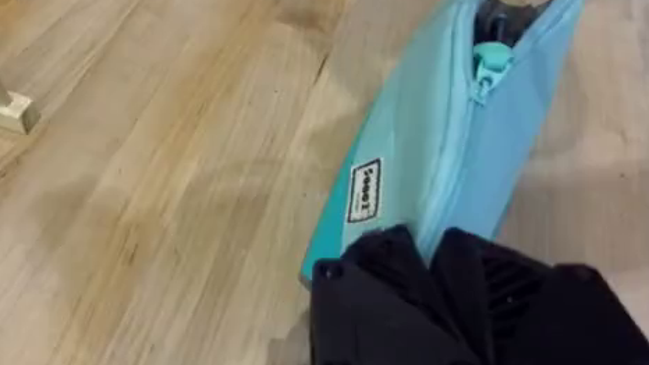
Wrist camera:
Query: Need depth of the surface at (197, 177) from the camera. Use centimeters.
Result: 28.4 cm
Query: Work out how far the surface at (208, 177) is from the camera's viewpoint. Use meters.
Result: 0.285 m
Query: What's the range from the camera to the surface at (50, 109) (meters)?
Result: 0.295 m
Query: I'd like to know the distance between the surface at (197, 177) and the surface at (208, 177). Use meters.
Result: 0.006 m
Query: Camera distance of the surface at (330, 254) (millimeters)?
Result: 240 mm
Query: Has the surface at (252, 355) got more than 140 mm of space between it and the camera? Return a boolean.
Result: true
